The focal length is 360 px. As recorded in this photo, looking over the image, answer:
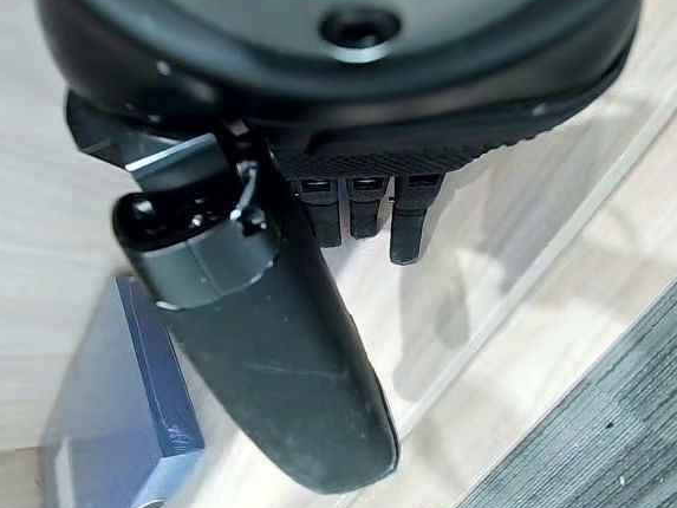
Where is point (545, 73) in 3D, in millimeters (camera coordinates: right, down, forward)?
(31, -27, 55)

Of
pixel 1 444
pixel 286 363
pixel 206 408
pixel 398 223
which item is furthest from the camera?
pixel 1 444

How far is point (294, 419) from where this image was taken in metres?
0.073

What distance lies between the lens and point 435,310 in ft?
0.545

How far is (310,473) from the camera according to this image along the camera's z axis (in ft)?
0.270

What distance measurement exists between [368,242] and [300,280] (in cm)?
13.0

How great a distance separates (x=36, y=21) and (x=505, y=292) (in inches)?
11.46

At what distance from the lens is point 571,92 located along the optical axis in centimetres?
5.9

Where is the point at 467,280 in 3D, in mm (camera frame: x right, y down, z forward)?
(57, 12, 158)

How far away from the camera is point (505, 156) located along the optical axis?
0.507ft

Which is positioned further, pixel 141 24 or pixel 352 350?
pixel 352 350

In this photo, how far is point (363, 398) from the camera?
0.076 meters

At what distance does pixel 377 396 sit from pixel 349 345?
0.69 inches

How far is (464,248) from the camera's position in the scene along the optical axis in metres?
0.160

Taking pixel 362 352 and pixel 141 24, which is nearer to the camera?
pixel 141 24

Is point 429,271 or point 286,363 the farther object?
point 429,271

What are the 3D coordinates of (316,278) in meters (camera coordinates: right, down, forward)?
(-0.004, 0.005, 0.067)

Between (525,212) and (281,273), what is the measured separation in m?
0.123

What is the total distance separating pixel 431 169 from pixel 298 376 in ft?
0.167

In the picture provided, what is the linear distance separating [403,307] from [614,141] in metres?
0.107

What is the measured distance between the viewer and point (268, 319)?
0.063 metres

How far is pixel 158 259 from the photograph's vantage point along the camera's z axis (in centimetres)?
5.4

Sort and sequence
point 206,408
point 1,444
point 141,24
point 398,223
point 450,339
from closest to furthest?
1. point 141,24
2. point 398,223
3. point 450,339
4. point 206,408
5. point 1,444
